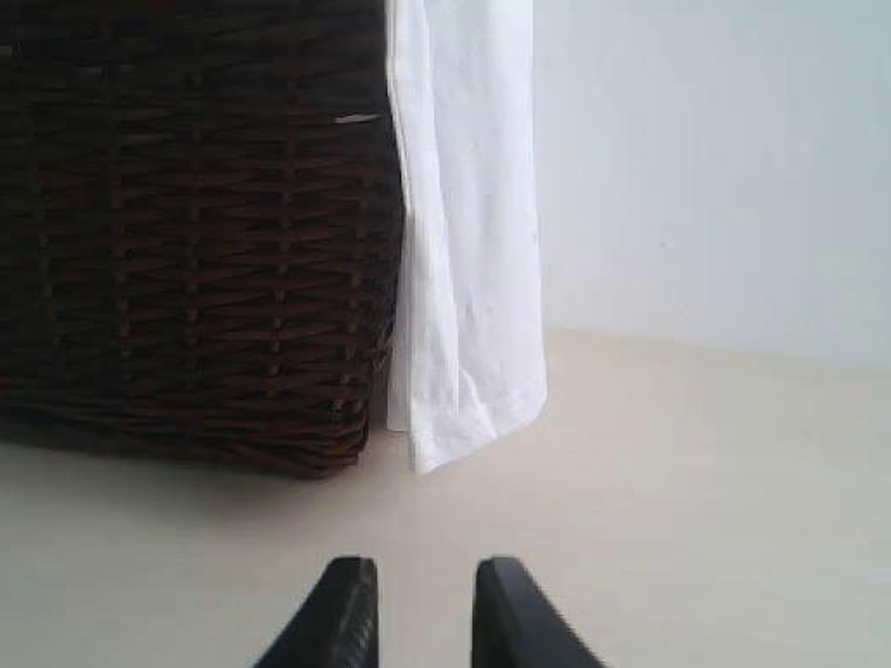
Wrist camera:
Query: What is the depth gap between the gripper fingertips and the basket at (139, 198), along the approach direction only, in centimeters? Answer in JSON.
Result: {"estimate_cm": 30}
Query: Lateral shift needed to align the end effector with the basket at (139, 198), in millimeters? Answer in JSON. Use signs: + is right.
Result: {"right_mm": -129}
